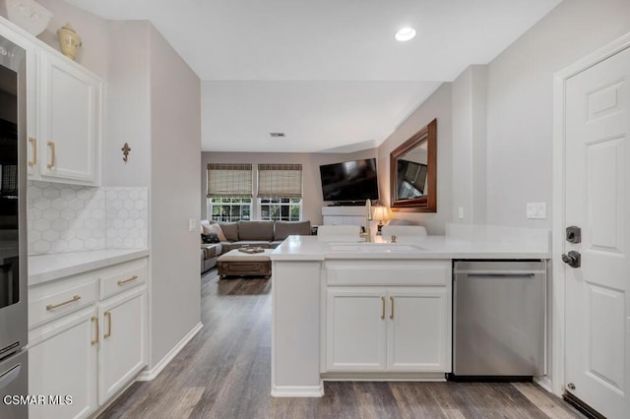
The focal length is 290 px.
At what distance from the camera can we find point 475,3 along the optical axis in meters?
1.79

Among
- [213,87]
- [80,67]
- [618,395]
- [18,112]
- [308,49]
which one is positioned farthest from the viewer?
[213,87]

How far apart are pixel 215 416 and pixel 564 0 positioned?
3225 millimetres

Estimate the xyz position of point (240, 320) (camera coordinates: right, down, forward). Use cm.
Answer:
(-78, 117, 300)

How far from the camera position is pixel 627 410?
1426mm

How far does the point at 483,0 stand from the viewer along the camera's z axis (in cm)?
177

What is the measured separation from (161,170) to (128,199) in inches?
12.1

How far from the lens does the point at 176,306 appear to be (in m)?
2.36

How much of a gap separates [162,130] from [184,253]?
105 centimetres

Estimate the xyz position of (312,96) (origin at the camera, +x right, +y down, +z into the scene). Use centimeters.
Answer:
(-3, -142, 359)

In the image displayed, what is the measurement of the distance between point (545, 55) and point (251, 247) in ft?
17.4

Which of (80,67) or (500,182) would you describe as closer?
(80,67)

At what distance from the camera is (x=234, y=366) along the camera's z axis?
6.98ft

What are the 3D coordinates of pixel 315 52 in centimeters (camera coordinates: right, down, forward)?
(0, -129, 234)

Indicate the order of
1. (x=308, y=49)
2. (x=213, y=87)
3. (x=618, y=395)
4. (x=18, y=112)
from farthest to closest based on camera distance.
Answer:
1. (x=213, y=87)
2. (x=308, y=49)
3. (x=618, y=395)
4. (x=18, y=112)

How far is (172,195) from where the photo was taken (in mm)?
2309

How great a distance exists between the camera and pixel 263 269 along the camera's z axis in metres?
4.68

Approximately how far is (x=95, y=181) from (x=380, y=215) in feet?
14.2

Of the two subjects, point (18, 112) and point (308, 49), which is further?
point (308, 49)

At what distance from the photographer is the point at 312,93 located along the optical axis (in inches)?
138

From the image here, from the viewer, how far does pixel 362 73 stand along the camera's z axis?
269 centimetres

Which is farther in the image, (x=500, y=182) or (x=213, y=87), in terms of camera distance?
(x=213, y=87)

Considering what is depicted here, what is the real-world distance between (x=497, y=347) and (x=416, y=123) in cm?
292
